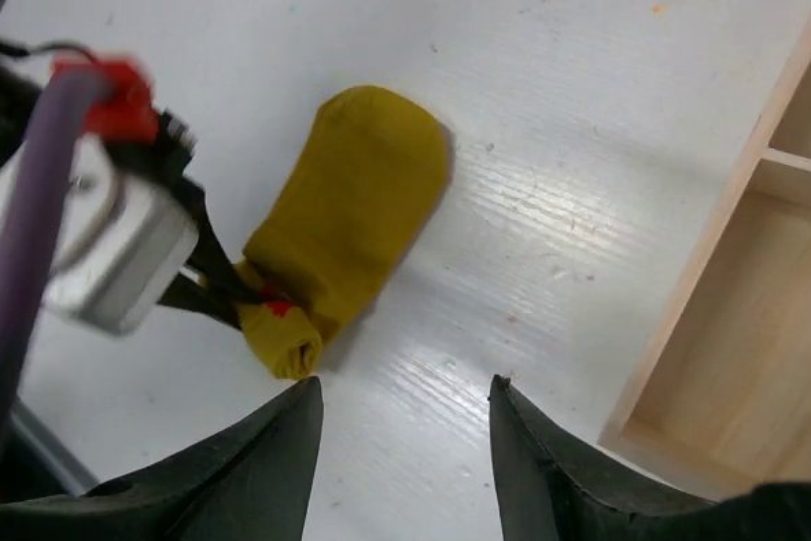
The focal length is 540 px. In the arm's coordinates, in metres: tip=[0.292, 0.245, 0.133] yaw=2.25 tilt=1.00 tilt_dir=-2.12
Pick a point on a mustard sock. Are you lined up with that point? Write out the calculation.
Mustard sock: at (367, 181)
Where the gripper would land if lowered vertically: (531, 374)
Gap right in the image ≈ -0.084 m
Gap up in the image ≈ 0.100 m
Image right, in the arm's axes = (cos(yaw), sin(yaw)) = (cos(2.25), sin(2.25)) = (-0.628, 0.778)
Image up, in the arm's axes = (-sin(yaw), cos(yaw)) = (-0.778, -0.628)
Move = gap right × image right + gap up × image up = -0.084 × (-0.628, 0.778) + 0.100 × (-0.778, -0.628) = (-0.025, -0.128) m
Goal = tip + move = (0.292, 0.245) + (-0.025, -0.128) = (0.267, 0.117) m
Length of the move = √((-0.025)² + (-0.128)²) = 0.130 m
Lined up (within 0.02 m)? 0.130 ≥ 0.02, so no
